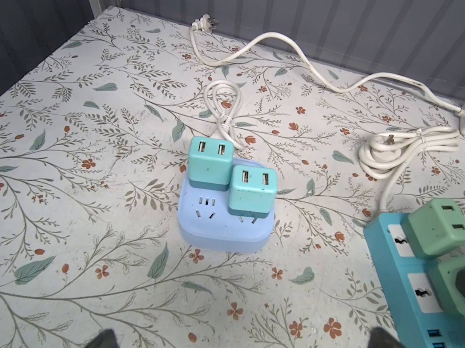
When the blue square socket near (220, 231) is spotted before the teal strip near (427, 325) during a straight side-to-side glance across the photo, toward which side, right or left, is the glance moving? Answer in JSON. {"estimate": "right"}
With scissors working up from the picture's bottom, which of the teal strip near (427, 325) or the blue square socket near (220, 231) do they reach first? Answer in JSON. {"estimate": "the teal strip"}
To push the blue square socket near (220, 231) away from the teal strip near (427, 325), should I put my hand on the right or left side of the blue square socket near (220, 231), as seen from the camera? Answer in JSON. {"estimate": "right"}
